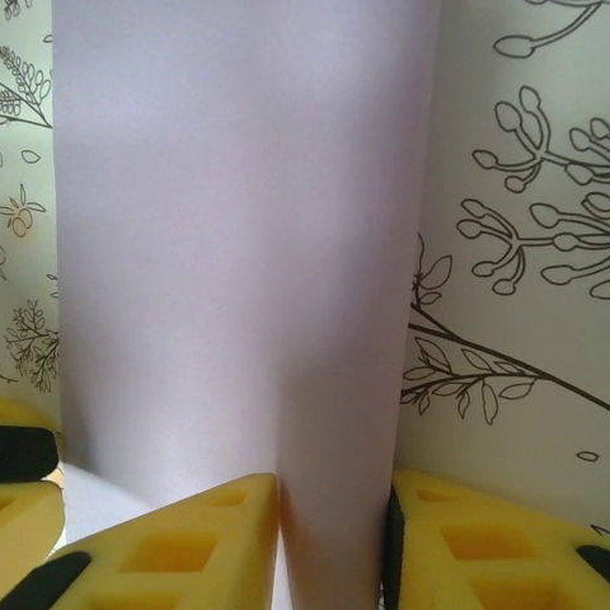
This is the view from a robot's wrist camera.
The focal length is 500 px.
Operator: Looking at the image, is the paper located at [239, 140] situated on the gripper's left or right?
Robot: left
Operator: In the wrist image, what vertical offset does the paper located at [239, 140] have from the end effector's pointing axis? A rough figure will do. Spell it out.
Robot: six centimetres up
